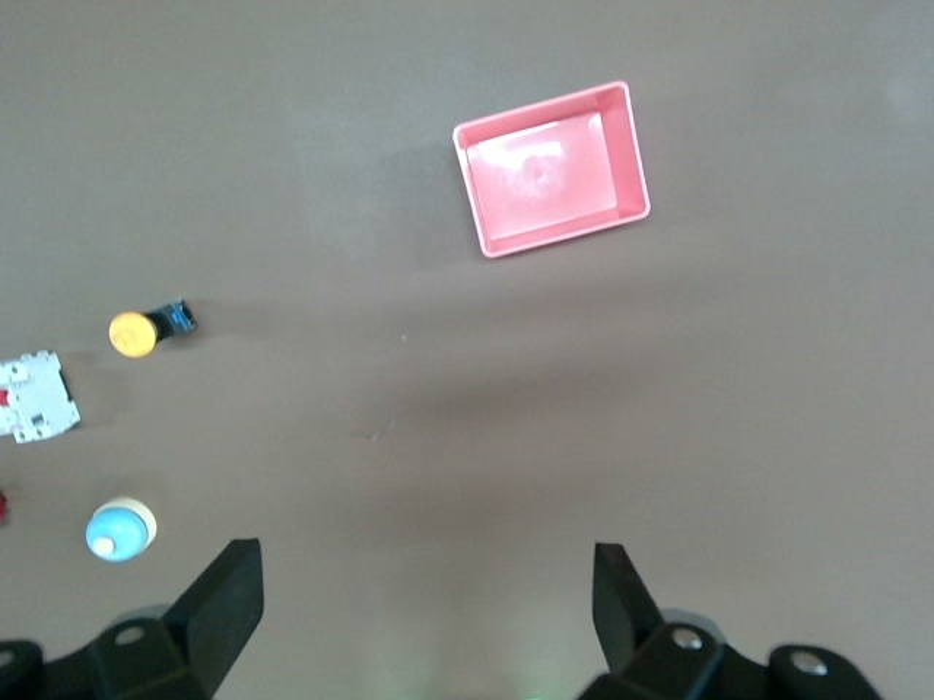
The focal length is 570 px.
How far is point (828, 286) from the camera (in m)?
0.553
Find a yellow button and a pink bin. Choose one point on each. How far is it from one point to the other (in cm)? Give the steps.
Yellow button: pixel (134, 336), depth ≈ 48.3 cm
Pink bin: pixel (552, 166), depth ≈ 52.4 cm
Difference across the image ≈ 39.8 cm
Depth difference = 52.4 - 48.3 = 4.1 cm
Straight-line distance = sqrt(difference across the image^2 + depth difference^2) = sqrt(39.8^2 + 4.1^2) = 40.0 cm
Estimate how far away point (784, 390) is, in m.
0.578
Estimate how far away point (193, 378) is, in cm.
57.3
